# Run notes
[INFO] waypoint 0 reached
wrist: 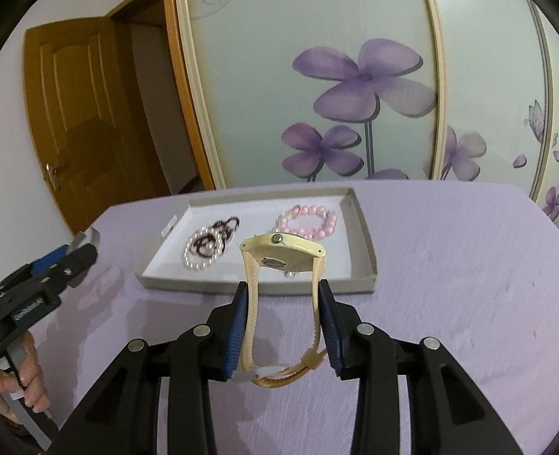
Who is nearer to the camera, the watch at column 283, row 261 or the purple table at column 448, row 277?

The watch.

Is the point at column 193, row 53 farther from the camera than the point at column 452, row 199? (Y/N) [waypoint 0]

Y.

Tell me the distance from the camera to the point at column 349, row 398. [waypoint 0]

About 13.4 cm.

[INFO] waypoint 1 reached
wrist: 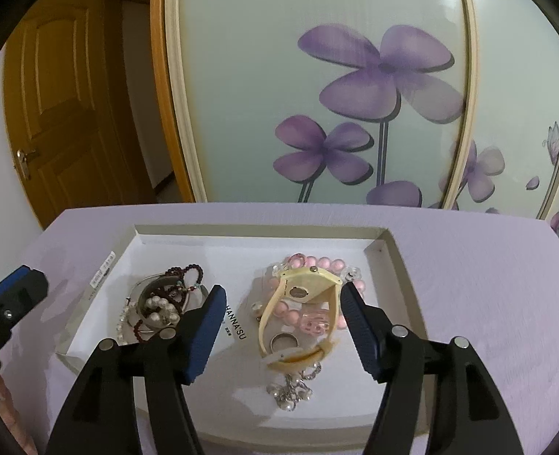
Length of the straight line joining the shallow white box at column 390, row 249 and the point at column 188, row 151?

About 59.7 cm.

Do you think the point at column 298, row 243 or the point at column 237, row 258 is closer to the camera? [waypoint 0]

The point at column 298, row 243.

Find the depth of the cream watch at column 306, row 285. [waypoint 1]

About 16.3 cm.

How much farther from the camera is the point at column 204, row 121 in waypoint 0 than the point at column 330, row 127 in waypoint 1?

14.9 cm.

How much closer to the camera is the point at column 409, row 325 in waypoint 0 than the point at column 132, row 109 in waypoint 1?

118.3 cm.

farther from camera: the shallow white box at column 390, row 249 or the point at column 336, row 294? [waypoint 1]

The shallow white box at column 390, row 249.

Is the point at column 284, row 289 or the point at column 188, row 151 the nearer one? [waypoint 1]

The point at column 284, row 289.

